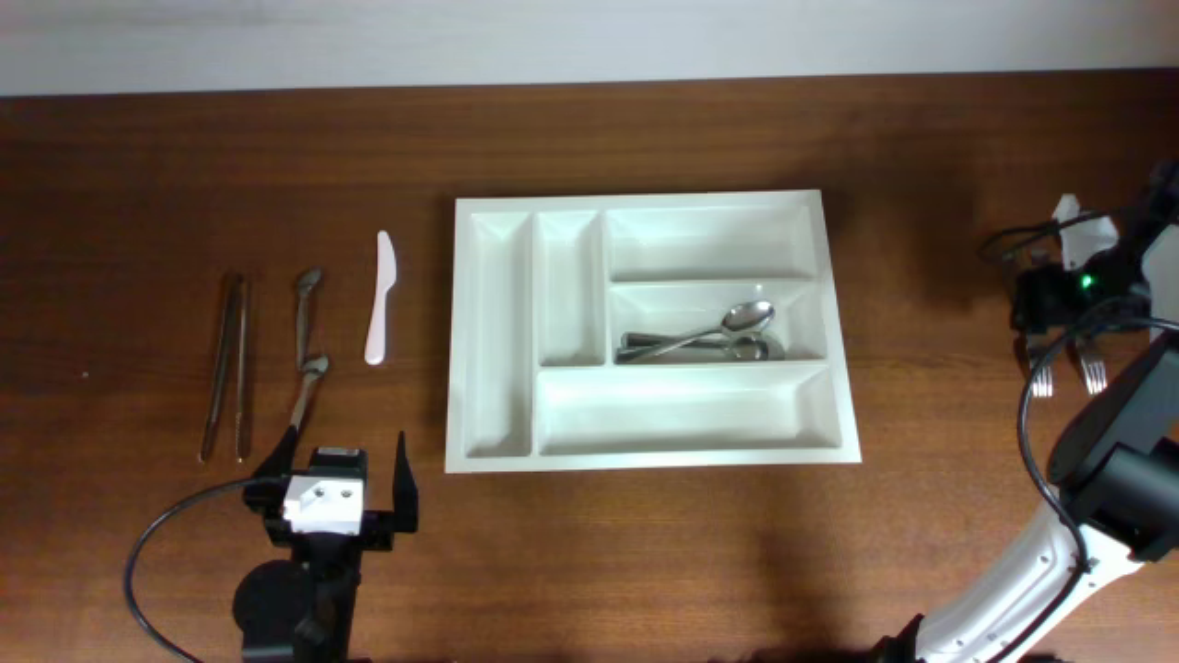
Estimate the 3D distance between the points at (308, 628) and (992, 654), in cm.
50.9
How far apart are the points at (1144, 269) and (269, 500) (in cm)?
72.9
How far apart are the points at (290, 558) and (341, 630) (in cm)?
9.1
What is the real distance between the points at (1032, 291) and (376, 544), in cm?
68.5
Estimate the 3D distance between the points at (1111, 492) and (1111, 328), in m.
0.36
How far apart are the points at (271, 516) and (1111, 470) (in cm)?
61.4
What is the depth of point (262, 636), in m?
0.57
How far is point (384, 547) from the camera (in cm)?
74.0
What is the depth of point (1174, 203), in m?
0.67
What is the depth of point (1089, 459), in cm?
53.7
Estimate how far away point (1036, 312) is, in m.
0.85
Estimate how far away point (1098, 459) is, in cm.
53.5
